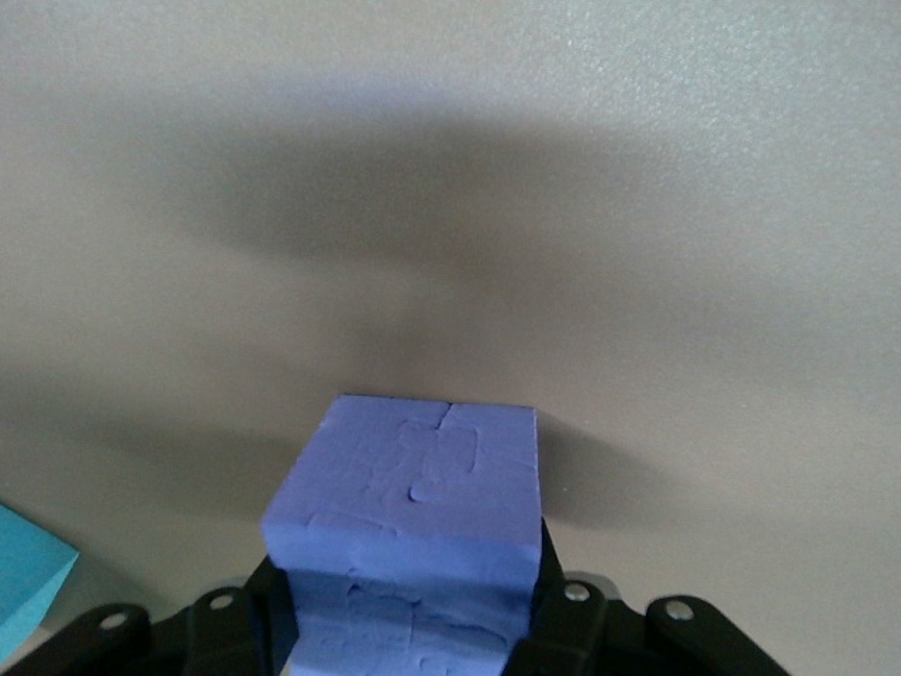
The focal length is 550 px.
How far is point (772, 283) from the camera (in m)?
0.14
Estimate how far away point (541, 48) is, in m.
0.13
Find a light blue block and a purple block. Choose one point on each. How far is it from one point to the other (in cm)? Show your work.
Light blue block: pixel (35, 559), depth ~ 20.8 cm
Purple block: pixel (401, 524), depth ~ 11.8 cm
Difference across the image ~ 15.6 cm
Depth difference = 20.8 - 11.8 = 9.0 cm
Distance = sqrt(difference across the image**2 + depth difference**2) = sqrt(15.6**2 + 9.0**2) = 18.0 cm
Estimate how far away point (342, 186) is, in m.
0.15
